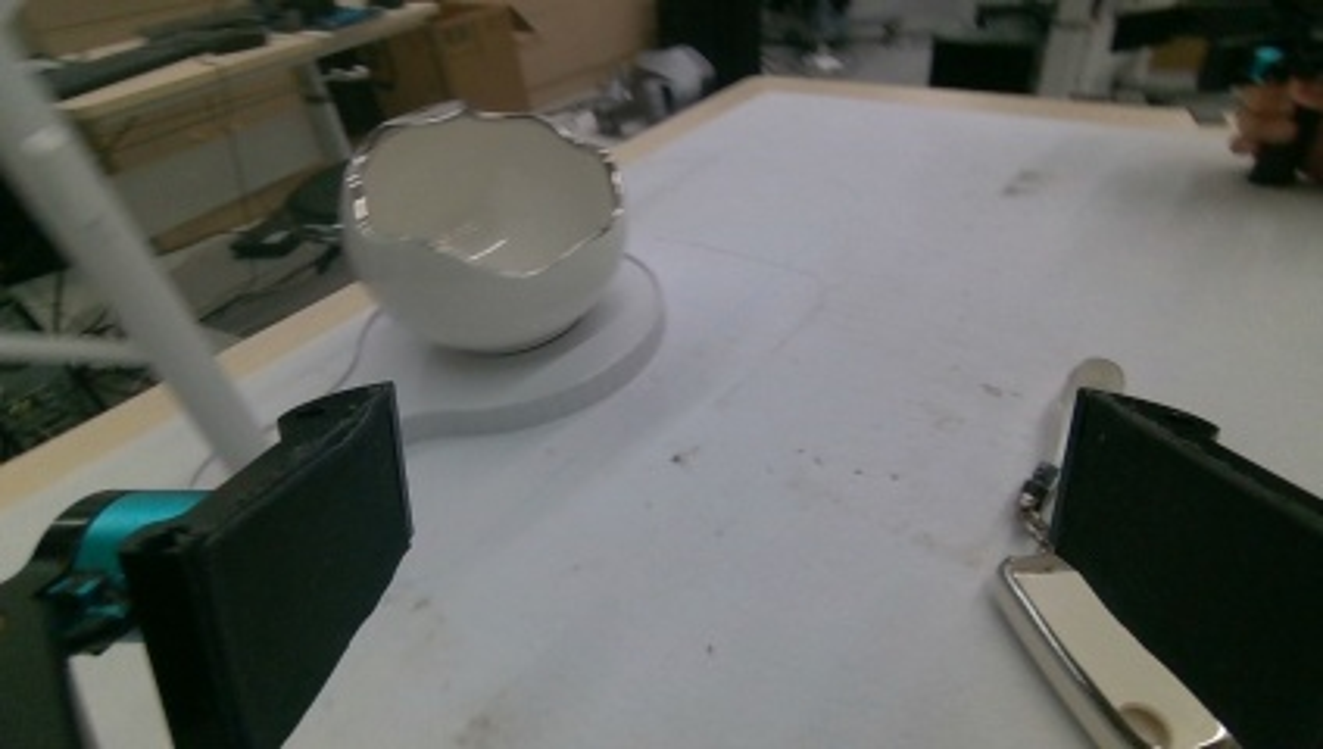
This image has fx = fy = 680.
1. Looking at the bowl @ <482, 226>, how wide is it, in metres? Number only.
0.13
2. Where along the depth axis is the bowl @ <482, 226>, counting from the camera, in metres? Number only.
0.38
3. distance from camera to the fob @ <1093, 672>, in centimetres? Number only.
19
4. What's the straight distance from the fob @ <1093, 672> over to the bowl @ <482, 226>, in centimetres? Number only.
34
